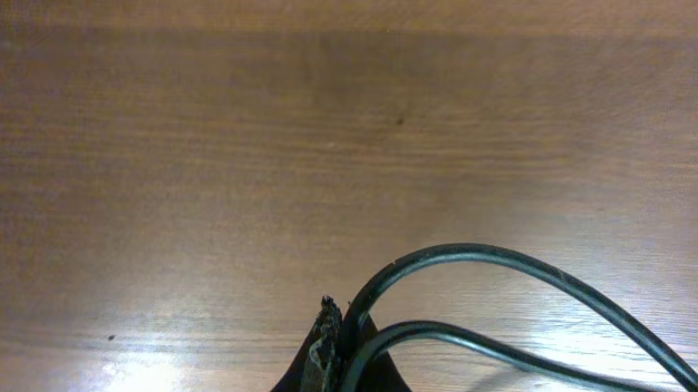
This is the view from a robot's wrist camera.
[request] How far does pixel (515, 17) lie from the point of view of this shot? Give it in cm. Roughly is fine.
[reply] 26
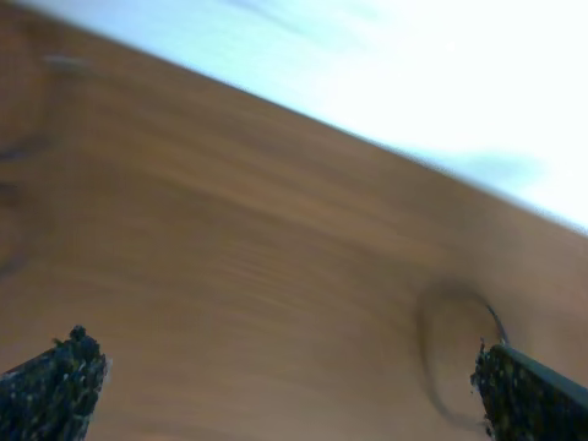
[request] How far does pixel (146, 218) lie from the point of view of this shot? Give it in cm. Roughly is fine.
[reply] 42
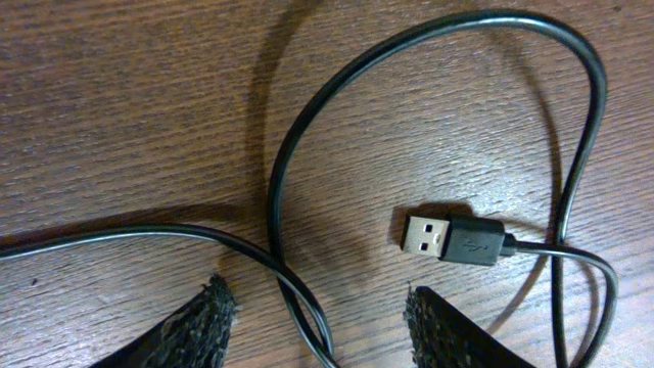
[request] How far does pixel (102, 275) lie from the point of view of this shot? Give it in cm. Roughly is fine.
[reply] 9
